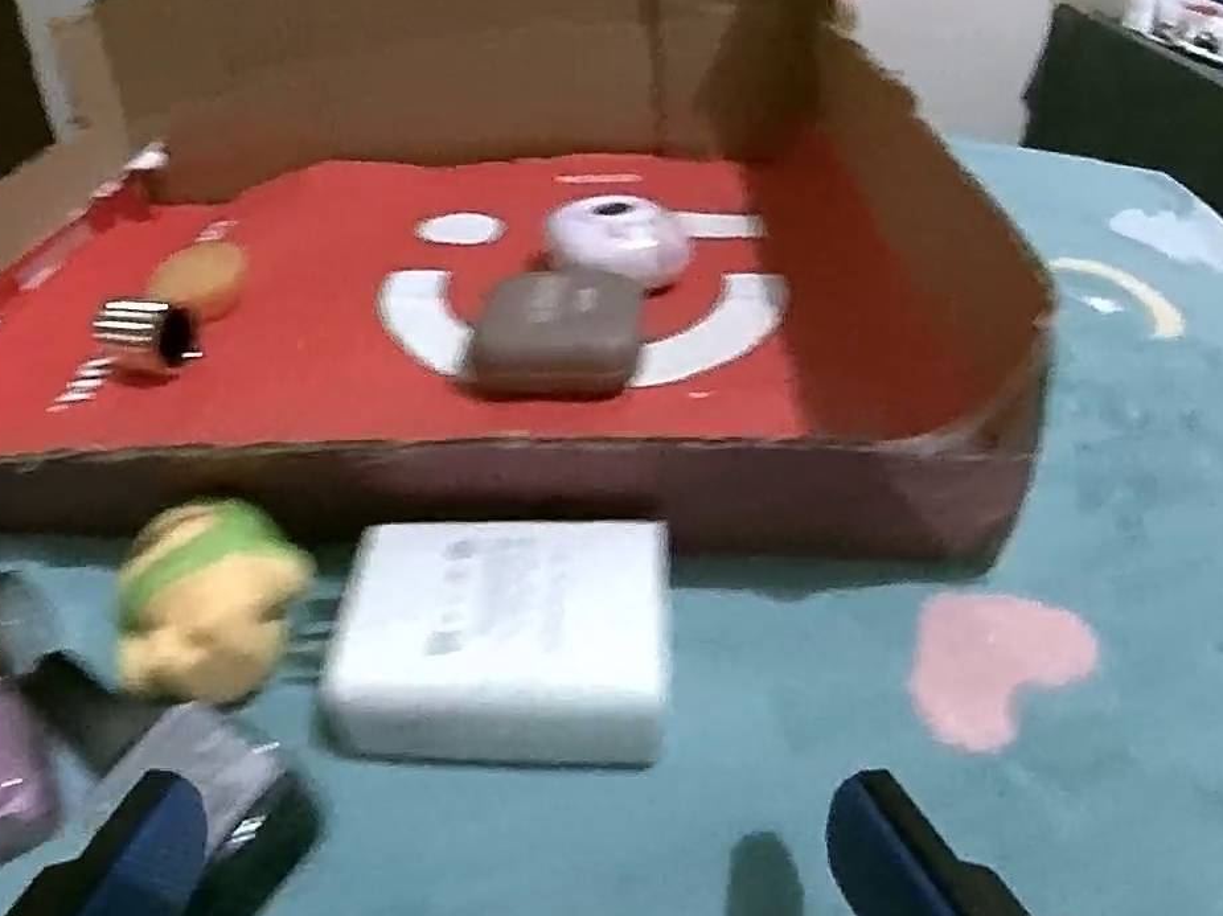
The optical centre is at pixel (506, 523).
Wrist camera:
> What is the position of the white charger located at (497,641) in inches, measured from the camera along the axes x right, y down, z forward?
(-0.1, 0.6, 5.4)
